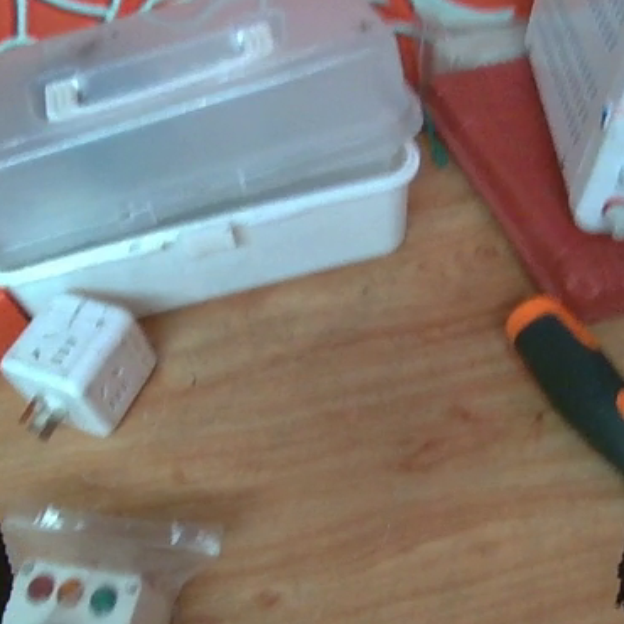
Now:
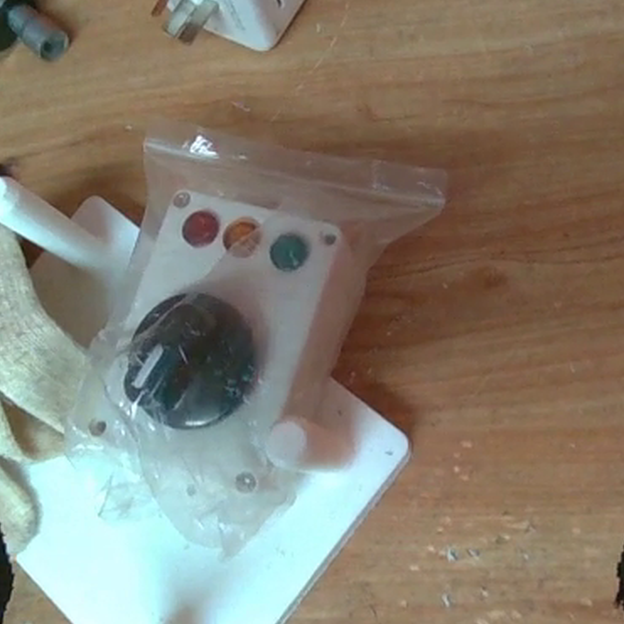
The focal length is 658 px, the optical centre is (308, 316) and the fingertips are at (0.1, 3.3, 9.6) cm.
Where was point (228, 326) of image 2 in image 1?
out of view
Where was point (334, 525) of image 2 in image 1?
out of view
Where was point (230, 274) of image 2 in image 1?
[58, 623]
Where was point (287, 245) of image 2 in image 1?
[102, 596]
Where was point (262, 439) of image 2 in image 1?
out of view
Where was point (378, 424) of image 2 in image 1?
out of view
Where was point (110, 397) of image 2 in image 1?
out of view
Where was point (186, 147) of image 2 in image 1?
[37, 522]
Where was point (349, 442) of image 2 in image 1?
out of view
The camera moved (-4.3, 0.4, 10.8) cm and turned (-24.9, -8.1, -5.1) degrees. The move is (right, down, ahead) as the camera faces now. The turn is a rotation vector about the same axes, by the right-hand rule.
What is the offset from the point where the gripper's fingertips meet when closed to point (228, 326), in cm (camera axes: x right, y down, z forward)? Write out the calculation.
Same point in image 1: out of view, so can't triangulate
Depth by eye ≈ 18.3 cm
Right of the camera = (x − centre x) × depth / focal length = (228 − 308) × 18.3 / 658 = -2.2 cm
Down from the camera = (y − centre y) × depth / focal length = (326 − 316) × 18.3 / 658 = 0.3 cm
From the fingertips = (right, down, depth) − fingertips = (-2.2, 0.3, 18.3) − (0.1, 3.3, 9.6) = (-2.3, -3.0, 8.7) cm
Would the fingertips close on that exact spot? no
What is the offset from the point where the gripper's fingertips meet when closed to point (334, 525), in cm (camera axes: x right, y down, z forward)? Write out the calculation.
Same point in image 1: out of view, so can't triangulate
Depth by eye ≈ 21.0 cm
Right of the camera = (x − centre x) × depth / focal length = (334 − 308) × 21.0 / 658 = 0.8 cm
Down from the camera = (y − centre y) × depth / focal length = (525 − 316) × 21.0 / 658 = 6.7 cm
From the fingertips = (right, down, depth) − fingertips = (0.8, 6.7, 21.0) − (0.1, 3.3, 9.6) = (0.7, 3.4, 11.4) cm
Would the fingertips close on that exact spot? no
